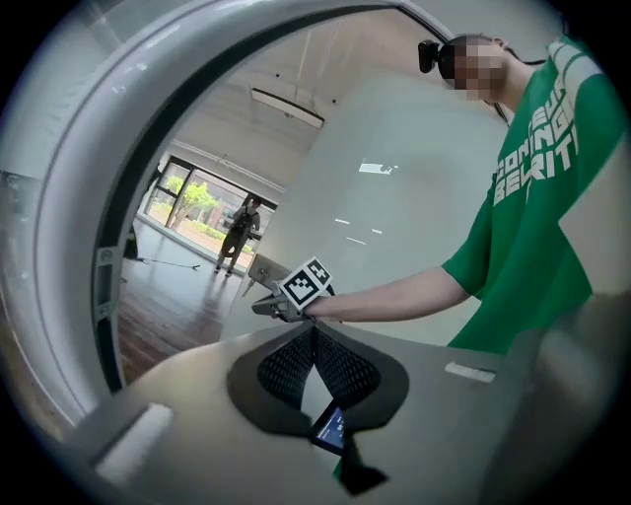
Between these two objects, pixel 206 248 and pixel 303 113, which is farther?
pixel 206 248

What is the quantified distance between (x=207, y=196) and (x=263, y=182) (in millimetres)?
1470

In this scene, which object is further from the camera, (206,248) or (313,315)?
(206,248)

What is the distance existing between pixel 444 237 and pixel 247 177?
11.695 feet

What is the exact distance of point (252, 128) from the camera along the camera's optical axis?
8.766 ft

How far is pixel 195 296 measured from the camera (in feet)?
5.231

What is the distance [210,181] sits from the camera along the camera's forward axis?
2.982 meters

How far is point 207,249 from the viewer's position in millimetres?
3072

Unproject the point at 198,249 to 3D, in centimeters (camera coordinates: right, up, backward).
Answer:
(-266.4, 1.0, -286.1)

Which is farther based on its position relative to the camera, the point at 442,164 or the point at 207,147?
the point at 207,147

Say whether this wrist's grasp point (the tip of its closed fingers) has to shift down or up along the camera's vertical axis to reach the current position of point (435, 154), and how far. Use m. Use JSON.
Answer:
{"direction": "up", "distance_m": 0.732}

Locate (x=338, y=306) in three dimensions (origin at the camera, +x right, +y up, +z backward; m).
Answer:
(0.048, -0.124, -0.310)

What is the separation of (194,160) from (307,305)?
4.308 meters

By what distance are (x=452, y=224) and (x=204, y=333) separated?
2175mm

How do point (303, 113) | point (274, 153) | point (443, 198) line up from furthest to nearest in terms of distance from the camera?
point (274, 153) → point (303, 113) → point (443, 198)

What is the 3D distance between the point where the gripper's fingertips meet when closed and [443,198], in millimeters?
1034

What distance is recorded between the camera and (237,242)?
2.639m

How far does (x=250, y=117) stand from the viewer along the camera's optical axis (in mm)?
2605

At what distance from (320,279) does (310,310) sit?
73 millimetres

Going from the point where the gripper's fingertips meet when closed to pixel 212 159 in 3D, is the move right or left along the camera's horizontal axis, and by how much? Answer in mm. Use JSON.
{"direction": "left", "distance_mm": 2315}

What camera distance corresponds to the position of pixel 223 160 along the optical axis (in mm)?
2647

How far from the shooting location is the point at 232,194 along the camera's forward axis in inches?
123.34

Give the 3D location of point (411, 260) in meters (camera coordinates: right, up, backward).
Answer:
(0.541, -0.065, -0.762)

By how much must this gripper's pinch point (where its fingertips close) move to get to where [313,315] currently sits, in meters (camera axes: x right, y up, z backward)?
(-0.015, -0.092, -0.204)

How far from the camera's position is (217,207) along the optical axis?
3.080 meters

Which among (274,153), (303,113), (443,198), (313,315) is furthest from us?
(274,153)

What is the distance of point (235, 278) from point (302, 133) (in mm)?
3562
